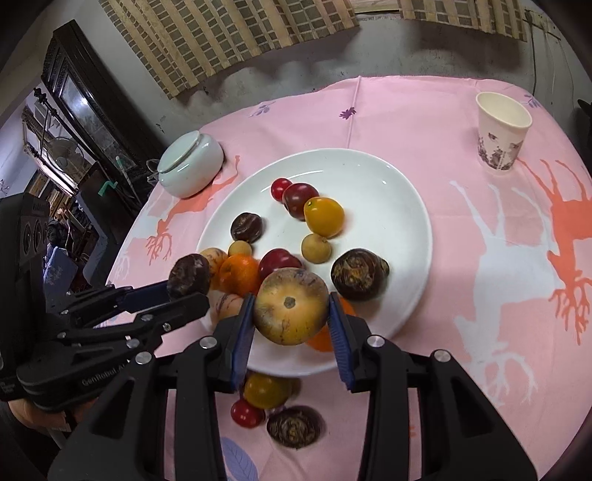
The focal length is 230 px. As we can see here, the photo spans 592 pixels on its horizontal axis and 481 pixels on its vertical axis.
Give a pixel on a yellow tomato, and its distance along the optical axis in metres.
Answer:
(264, 389), 0.152 metres

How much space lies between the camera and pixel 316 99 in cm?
39.4

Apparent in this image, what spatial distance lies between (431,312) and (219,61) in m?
1.07

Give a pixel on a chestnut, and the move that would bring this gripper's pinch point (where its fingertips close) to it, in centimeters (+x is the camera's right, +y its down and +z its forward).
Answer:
[293, 426], offset (-0.1, 11.2, 1.0)

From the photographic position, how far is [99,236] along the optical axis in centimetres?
136.8

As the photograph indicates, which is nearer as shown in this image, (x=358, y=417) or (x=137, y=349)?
(x=137, y=349)

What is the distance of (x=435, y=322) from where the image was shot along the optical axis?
0.510 ft

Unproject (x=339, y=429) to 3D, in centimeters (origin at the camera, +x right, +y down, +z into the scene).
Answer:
(3.9, 15.7, 14.0)

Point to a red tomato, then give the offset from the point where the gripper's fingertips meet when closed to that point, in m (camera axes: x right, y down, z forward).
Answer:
(245, 413), offset (-0.042, 0.111, 0.024)

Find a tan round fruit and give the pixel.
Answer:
[291, 306]

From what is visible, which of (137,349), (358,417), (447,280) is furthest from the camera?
(447,280)

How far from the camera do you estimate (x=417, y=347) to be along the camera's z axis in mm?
152

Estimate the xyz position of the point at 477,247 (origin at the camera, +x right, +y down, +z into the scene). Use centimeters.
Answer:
(17.5, 0.5, 16.4)

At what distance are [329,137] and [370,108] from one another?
9.4cm

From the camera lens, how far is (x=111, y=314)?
0.13 metres

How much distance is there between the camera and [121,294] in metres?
0.14

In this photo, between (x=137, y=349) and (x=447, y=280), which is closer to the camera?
(x=137, y=349)

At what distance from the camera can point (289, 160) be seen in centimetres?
28.8

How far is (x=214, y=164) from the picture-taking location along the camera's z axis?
379mm

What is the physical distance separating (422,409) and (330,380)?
12.7 cm

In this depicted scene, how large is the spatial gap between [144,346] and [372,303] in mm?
170
